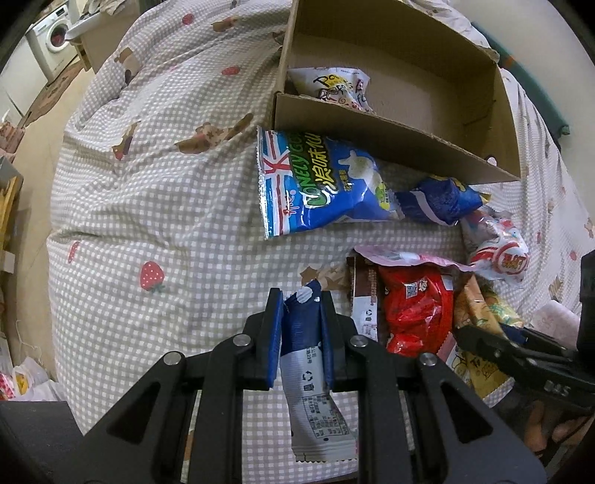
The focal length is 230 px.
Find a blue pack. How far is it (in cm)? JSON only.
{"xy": [315, 180], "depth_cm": 15.8}
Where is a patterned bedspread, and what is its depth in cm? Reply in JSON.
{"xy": [162, 259], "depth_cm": 15.7}
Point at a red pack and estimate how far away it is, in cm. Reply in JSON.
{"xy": [418, 303], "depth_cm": 15.0}
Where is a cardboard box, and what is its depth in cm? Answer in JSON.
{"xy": [437, 95], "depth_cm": 24.3}
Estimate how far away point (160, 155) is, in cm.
17.9
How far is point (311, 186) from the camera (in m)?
0.155
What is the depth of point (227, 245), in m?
0.165
